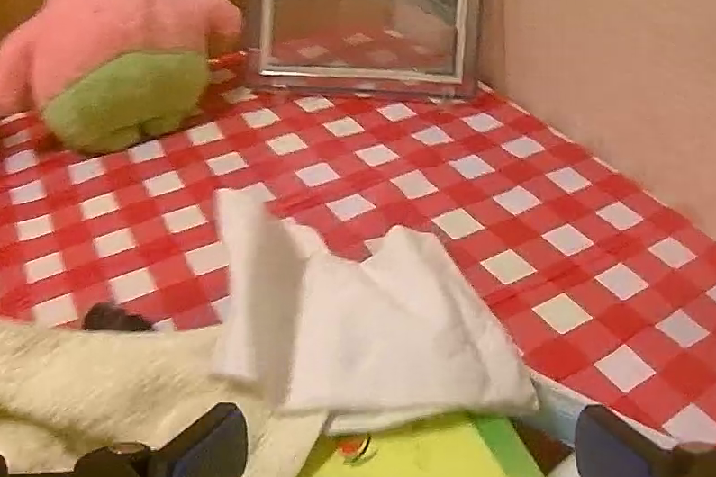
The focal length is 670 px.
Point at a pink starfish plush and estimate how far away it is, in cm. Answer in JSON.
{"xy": [113, 66], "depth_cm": 48.3}
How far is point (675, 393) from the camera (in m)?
0.346
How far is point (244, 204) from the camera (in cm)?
23.7
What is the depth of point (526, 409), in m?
0.239
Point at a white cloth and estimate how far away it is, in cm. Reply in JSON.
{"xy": [383, 342], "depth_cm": 22.9}
